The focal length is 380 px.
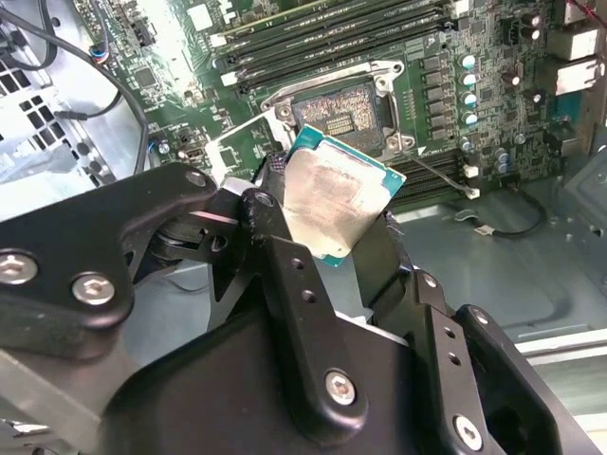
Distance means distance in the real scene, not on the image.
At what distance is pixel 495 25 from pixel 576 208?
0.13m

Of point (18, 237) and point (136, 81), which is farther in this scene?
point (136, 81)

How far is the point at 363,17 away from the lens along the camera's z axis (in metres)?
0.24

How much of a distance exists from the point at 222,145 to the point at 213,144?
0.153 feet

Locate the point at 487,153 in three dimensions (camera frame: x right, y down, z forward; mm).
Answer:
(144, -56, 290)

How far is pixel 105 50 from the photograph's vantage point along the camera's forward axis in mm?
235

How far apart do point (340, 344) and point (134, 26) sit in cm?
25.7

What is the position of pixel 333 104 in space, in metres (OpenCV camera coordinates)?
(0.022, -0.086, 0.267)

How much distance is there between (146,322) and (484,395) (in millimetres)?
278

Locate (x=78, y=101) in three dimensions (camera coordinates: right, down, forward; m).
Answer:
(-0.170, -0.095, 0.284)

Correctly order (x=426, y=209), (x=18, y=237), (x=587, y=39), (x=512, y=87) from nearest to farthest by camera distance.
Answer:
(x=18, y=237), (x=587, y=39), (x=512, y=87), (x=426, y=209)

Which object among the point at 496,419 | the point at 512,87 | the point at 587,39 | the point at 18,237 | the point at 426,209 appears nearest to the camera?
the point at 18,237

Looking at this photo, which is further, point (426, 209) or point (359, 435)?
point (426, 209)

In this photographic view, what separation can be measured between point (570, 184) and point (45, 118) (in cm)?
37.3

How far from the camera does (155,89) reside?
0.27 metres

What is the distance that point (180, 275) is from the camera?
34.7 centimetres

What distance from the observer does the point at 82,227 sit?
0.07m

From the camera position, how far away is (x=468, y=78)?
0.821ft

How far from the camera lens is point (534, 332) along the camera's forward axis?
20.6 centimetres

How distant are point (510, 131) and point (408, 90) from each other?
0.286ft

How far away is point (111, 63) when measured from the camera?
0.26 metres

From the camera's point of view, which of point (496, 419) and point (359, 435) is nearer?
point (359, 435)

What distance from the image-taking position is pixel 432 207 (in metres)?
0.32
